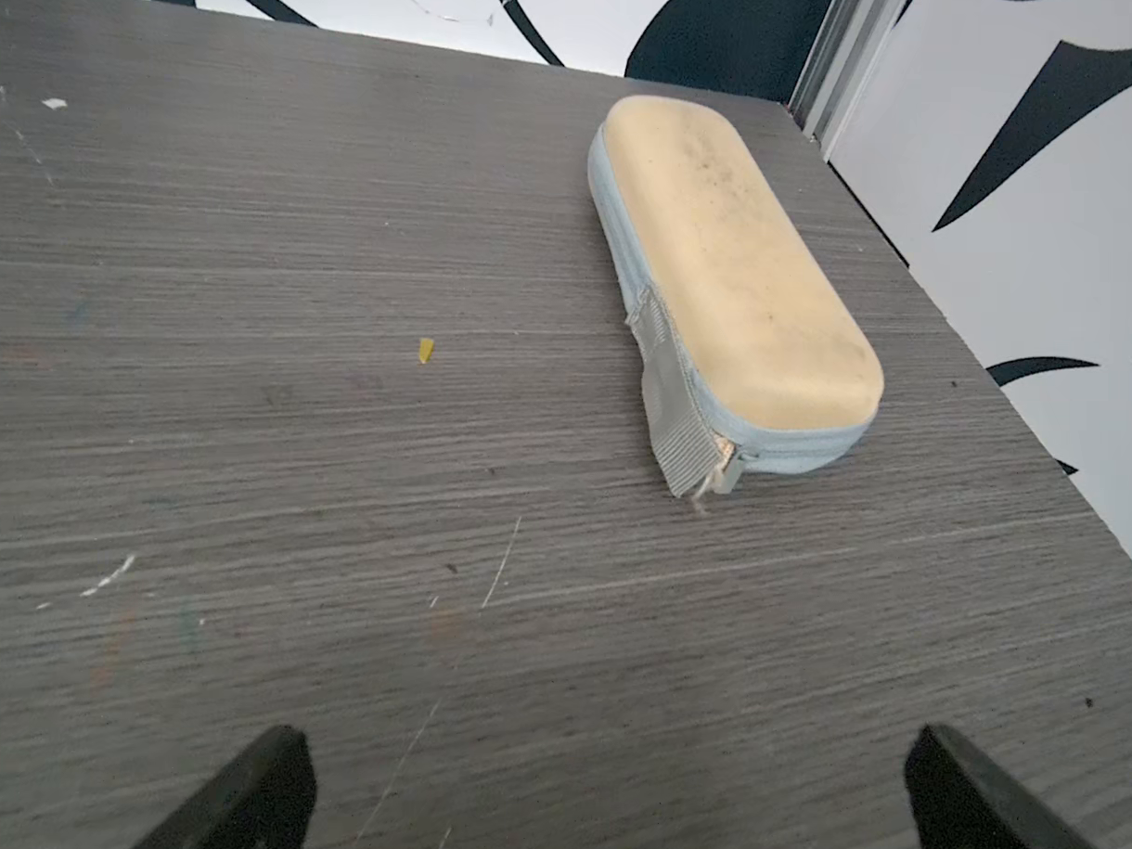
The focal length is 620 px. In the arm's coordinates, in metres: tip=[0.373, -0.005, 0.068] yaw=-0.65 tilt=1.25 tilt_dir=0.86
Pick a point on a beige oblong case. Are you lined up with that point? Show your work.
Beige oblong case: at (762, 376)
Going straight down, the gripper lands at: (554, 846)
Gap right in the picture ≈ 0.052 m
Gap up in the picture ≈ 0.109 m
Picture right, in the arm's axes = (cos(yaw), sin(yaw)) = (cos(-0.65), sin(-0.65)) = (0.796, -0.605)
Picture up, in the arm's axes = (-sin(yaw), cos(yaw)) = (0.605, 0.796)
Move = gap right · picture right + gap up · picture up = 0.052 · (0.796, -0.605) + 0.109 · (0.605, 0.796) = (0.107, 0.055) m
Target = tip + move = (0.373, -0.005) + (0.107, 0.055) = (0.480, 0.050) m
Distance to move = √(0.107² + 0.055²) = 0.120 m
Lined up (within 0.02 m)? 0.120 ≥ 0.02, so no
